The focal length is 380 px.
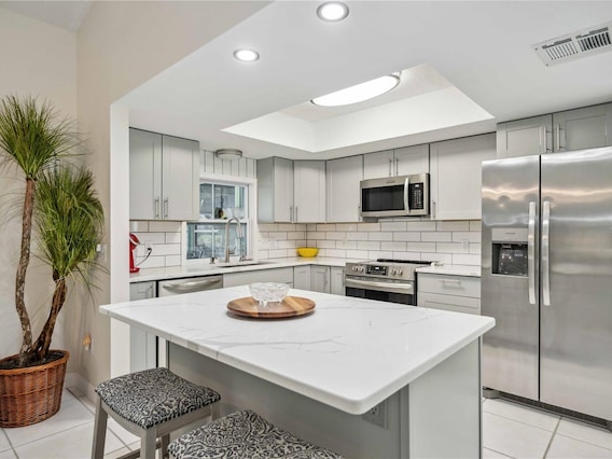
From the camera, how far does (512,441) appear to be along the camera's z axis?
2347 millimetres

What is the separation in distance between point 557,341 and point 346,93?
2.38m

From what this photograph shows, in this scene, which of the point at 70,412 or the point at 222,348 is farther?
the point at 70,412

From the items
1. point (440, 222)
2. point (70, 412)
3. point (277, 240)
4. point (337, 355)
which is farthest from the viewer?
point (277, 240)

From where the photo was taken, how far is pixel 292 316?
5.42ft

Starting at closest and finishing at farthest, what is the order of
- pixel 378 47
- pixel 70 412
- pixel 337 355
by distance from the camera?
pixel 337 355 → pixel 378 47 → pixel 70 412

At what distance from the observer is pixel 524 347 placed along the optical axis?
2761 mm

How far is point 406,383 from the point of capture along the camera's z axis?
3.36ft

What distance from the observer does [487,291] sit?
294cm

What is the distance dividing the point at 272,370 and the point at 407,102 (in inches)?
123

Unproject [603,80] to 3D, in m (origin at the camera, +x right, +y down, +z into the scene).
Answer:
(1.78, -0.89, 2.29)

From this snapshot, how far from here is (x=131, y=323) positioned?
64.2 inches

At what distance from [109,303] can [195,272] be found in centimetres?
87

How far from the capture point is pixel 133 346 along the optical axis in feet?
9.61

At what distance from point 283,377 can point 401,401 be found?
1.49 feet

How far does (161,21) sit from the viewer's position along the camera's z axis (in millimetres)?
2185

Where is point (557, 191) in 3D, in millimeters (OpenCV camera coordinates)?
(1717, -261, 2616)

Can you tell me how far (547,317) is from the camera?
105 inches

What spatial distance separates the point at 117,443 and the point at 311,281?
264 cm

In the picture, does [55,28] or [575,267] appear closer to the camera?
[575,267]

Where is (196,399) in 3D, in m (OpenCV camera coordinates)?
(-0.44, 0.68, 1.53)

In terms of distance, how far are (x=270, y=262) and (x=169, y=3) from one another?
2908mm

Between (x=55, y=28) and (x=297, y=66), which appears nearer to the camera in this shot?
(x=297, y=66)
